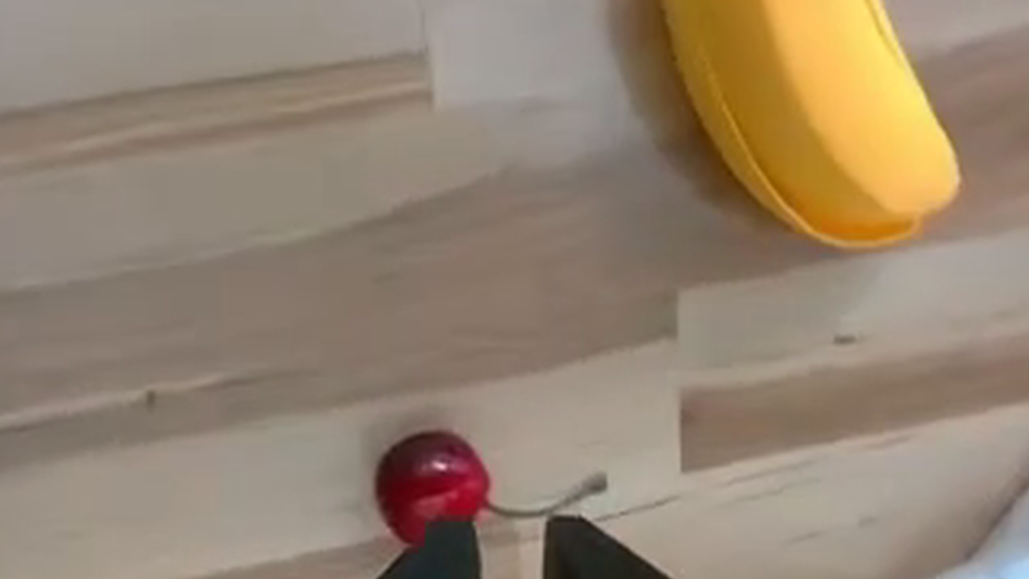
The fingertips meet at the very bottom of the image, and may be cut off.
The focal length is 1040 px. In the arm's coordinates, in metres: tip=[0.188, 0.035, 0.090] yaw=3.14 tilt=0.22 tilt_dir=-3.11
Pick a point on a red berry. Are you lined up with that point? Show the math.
Red berry: at (426, 484)
Where the gripper would land: (367, 306)
Gap right in the picture: about 0.009 m
Gap up in the picture: about -0.036 m
Picture right, in the arm's axes = (cos(yaw), sin(yaw)) = (cos(3.14), sin(3.14)) = (-1.000, 0.002)
Picture up, in the arm's axes = (-sin(yaw), cos(yaw)) = (-0.002, -1.000)
Move = gap right * picture right + gap up * picture up = 0.009 * (-1.000, 0.002) + (-0.036) * (-0.002, -1.000) = (-0.009, 0.036) m
Goal = tip + move = (0.188, 0.035) + (-0.009, 0.036) = (0.179, 0.071) m
Length of the move = sqrt((-0.009)^2 + 0.036^2) = 0.037 m
Lined up (within 0.02 m)? 0.037 >= 0.02, so no
